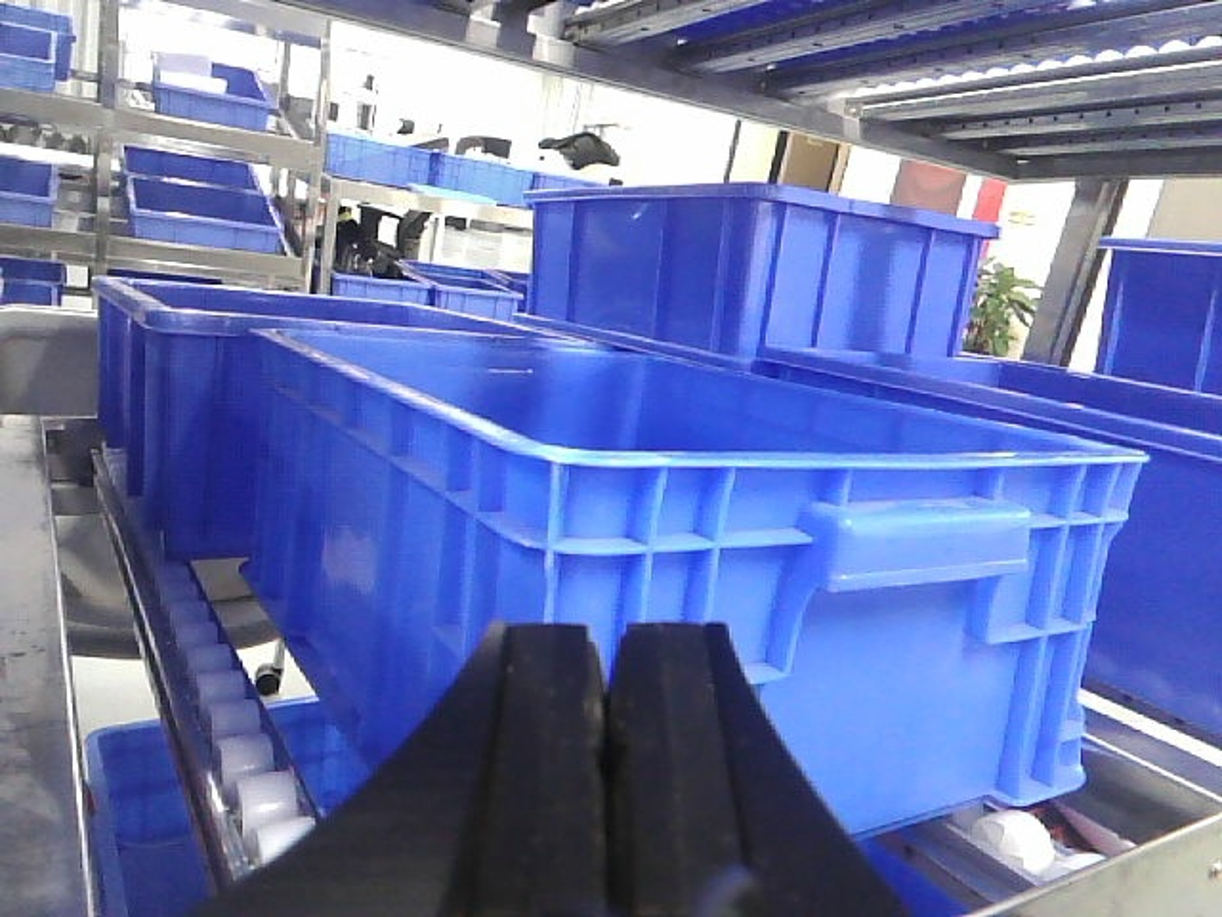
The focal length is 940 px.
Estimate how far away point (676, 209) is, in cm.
97.4
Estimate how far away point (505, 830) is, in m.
0.08
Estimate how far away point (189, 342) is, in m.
0.62
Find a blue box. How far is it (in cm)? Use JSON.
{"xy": [898, 558], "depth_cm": 34.6}
